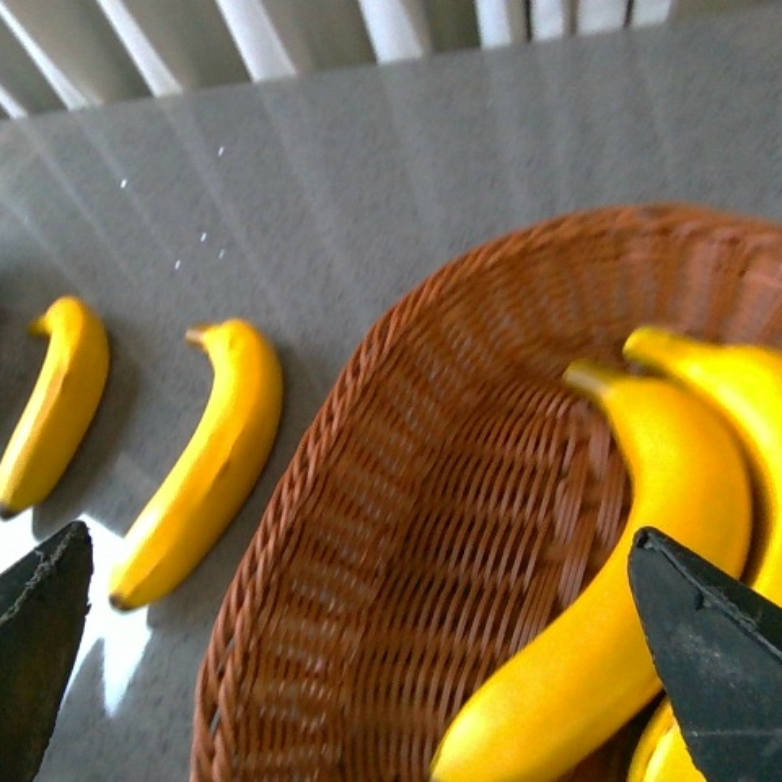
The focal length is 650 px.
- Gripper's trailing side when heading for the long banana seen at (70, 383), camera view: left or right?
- right
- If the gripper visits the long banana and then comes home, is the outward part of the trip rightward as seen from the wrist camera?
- no
